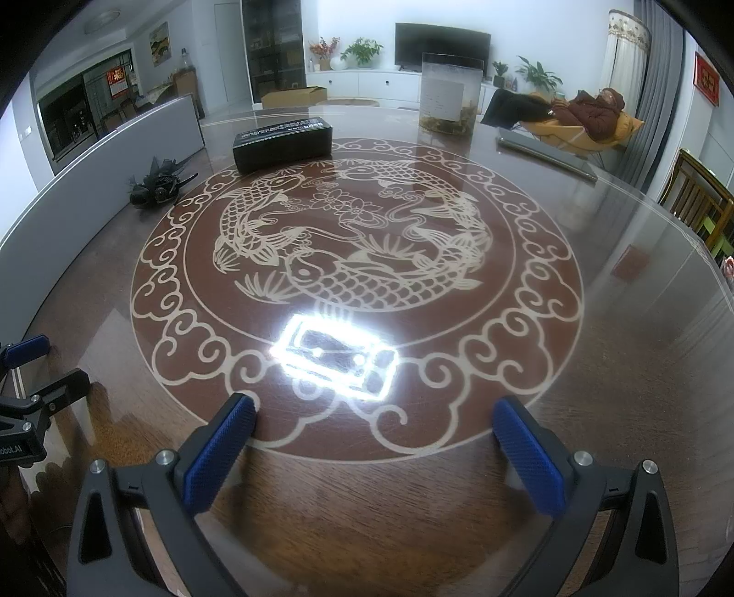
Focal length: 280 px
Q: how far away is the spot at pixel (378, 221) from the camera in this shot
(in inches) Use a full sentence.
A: The spot at pixel (378, 221) appears at a camera distance of 7.6 inches.
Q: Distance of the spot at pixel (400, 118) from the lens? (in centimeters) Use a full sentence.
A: Relative to the camera, the spot at pixel (400, 118) sits at a depth of 37.3 centimeters.
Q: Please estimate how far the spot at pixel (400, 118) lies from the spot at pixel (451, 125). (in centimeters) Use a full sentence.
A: The straight-line distance between the spot at pixel (400, 118) and the spot at pixel (451, 125) is 10.0 centimeters.
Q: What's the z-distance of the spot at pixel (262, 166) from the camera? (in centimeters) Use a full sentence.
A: Looking through the camera, the spot at pixel (262, 166) is about 25.3 centimeters away.
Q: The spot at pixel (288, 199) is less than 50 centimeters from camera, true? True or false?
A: true
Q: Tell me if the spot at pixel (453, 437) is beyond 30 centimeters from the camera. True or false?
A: false
